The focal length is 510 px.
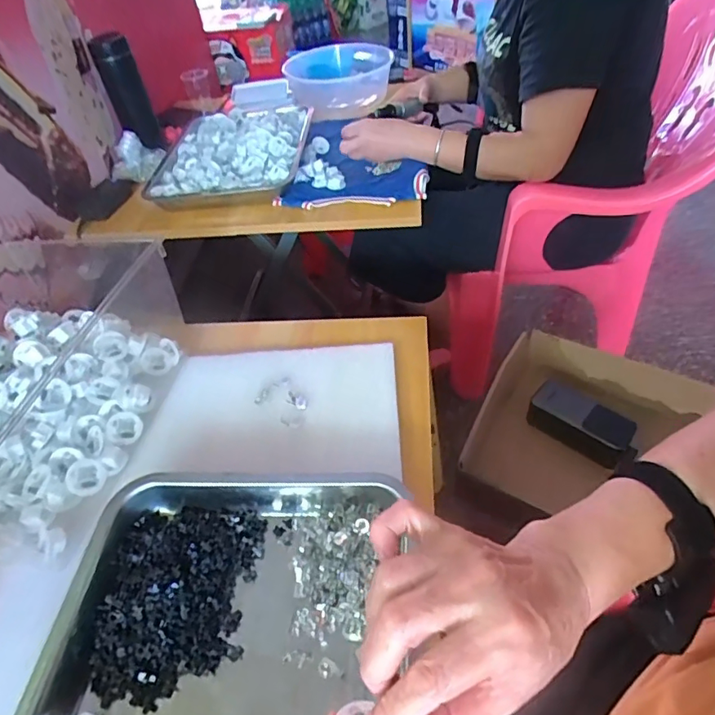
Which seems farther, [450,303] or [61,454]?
[450,303]

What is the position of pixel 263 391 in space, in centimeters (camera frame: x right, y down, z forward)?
(-10.6, 3.8, 56.9)

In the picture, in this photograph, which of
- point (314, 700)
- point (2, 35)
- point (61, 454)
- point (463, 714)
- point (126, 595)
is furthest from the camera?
point (2, 35)

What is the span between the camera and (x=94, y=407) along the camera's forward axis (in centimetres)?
54.1

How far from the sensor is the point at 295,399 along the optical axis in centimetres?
55.7

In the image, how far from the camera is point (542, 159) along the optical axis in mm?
831

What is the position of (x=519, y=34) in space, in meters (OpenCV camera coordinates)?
(0.243, -0.484, 0.758)

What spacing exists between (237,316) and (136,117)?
70.2 cm

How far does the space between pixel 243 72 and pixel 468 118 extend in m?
0.756

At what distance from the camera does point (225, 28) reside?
1467 millimetres

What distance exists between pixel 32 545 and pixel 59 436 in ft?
0.364

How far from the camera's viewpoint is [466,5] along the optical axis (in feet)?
6.428

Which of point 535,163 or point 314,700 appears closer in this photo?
point 314,700

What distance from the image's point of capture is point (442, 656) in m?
0.234

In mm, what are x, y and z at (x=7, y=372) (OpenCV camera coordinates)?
(-371, 16, 536)

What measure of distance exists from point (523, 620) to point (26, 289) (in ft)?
2.798

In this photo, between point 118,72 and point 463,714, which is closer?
point 463,714

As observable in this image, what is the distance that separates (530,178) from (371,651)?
31.78 inches

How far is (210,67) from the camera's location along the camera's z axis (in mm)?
1522

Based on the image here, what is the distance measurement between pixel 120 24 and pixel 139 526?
1535 mm

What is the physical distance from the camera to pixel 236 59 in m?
1.510

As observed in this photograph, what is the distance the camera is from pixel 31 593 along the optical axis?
44.0 cm

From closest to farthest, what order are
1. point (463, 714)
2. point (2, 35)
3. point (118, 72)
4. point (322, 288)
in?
point (463, 714), point (2, 35), point (118, 72), point (322, 288)
